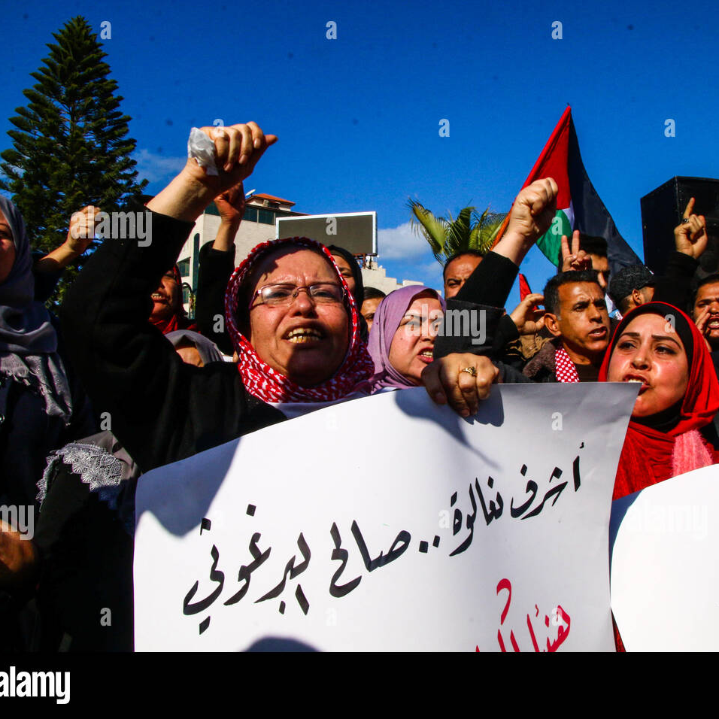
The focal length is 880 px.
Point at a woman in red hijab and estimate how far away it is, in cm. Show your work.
Location: (662, 399)
Opposite edges: (624, 649), (662, 302)
Apparent size = sqrt((662 - 624)^2 + (649 - 302)^2) = 349 px
Physical size ≈ 60.3 cm
Distance = focal length * physical size / apparent size = 880 * 60.3 / 349 = 152.0 cm
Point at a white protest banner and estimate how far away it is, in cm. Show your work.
Location: (392, 529)
Opposite edges: (133, 563), (611, 497)
Apparent size = sqrt((611 - 133)^2 + (563 - 497)^2) = 483 px
Physical size ≈ 58.7 cm
Distance = focal length * physical size / apparent size = 880 * 58.7 / 483 = 106.9 cm
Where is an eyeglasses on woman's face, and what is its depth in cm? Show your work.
Location: (294, 290)
Opposite edges: (252, 298), (343, 292)
Apparent size = sqrt((343 - 252)^2 + (298 - 292)^2) = 91 px
Physical size ≈ 14.0 cm
Distance = focal length * physical size / apparent size = 880 * 14.0 / 91 = 135.4 cm
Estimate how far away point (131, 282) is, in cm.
110.6
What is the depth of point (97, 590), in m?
1.274
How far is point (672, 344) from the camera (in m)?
1.540
